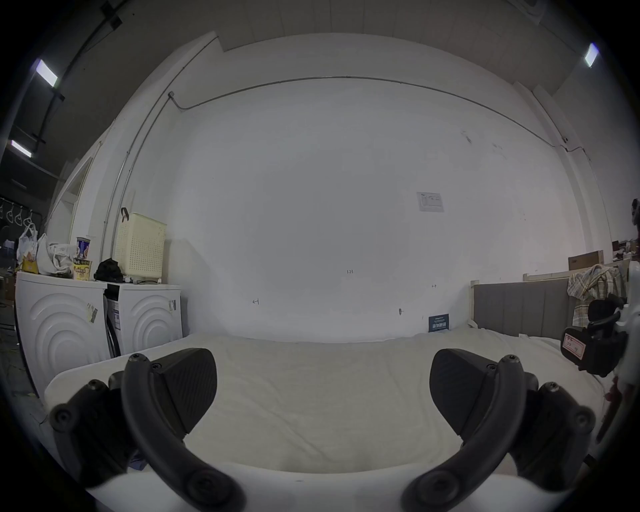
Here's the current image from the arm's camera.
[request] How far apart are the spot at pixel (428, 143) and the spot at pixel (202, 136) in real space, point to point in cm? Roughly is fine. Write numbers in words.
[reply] two hundred thirty centimetres
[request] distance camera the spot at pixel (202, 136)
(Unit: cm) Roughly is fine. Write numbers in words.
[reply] one hundred fifty-three centimetres
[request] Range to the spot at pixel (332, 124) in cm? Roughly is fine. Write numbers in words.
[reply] one hundred forty-four centimetres
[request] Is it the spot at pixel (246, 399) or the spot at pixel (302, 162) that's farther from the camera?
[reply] the spot at pixel (302, 162)
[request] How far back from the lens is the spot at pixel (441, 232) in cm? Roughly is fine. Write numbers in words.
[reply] one hundred twenty-four centimetres
